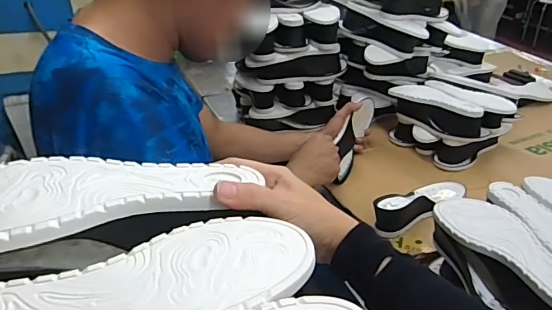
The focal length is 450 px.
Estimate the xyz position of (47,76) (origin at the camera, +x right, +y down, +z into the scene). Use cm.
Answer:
(-25.8, -8.7, 59.3)

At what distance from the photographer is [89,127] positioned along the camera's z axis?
55.6 cm

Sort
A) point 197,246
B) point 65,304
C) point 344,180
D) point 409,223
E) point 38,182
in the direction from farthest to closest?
point 344,180 → point 409,223 → point 38,182 → point 197,246 → point 65,304

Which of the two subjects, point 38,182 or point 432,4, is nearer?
point 38,182

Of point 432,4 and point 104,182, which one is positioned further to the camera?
point 432,4

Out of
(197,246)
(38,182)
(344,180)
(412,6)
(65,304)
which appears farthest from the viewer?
(412,6)

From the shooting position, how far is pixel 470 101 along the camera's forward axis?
953mm

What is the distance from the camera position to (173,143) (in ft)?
1.93

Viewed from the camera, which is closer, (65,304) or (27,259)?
(65,304)

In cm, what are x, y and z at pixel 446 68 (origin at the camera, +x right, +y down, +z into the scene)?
(55.9, -28.5, 142.3)

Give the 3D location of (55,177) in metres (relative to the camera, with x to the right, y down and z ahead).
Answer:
(-0.146, 0.018, 0.340)

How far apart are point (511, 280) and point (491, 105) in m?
0.56

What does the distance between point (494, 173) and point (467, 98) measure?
0.18 metres

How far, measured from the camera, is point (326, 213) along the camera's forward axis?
358mm

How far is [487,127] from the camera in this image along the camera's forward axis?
97.0cm

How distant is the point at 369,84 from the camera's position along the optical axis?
3.778 feet

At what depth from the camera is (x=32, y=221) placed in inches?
11.68

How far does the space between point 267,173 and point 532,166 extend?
2.802 feet

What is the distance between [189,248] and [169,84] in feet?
1.44

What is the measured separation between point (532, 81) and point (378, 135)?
0.65 metres

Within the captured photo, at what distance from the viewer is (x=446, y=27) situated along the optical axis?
3.747ft

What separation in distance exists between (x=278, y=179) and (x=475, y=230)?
0.29 meters

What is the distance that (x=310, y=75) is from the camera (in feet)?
3.58
